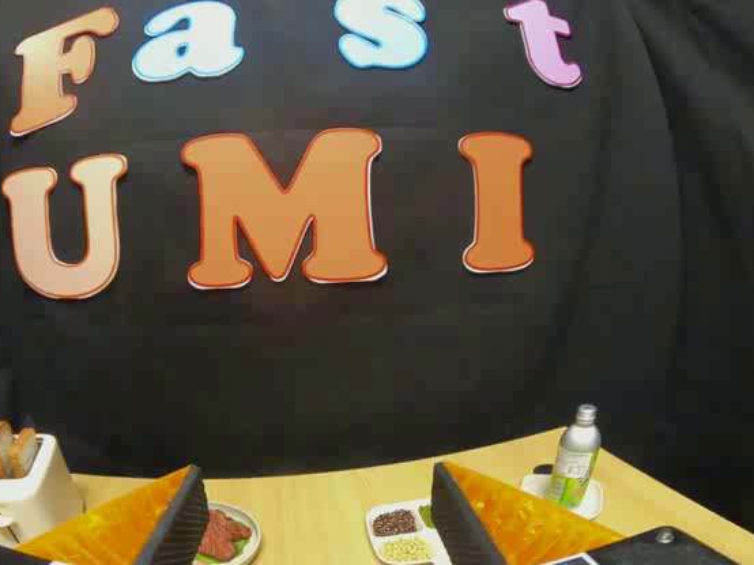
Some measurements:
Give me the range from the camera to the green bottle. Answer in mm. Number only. 473
